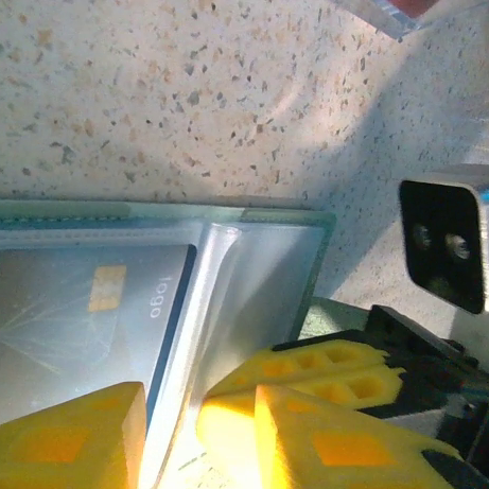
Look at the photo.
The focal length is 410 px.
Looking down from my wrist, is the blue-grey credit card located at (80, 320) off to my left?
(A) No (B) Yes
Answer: (B)
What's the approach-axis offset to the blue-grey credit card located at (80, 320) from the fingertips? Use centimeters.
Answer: 1.4cm
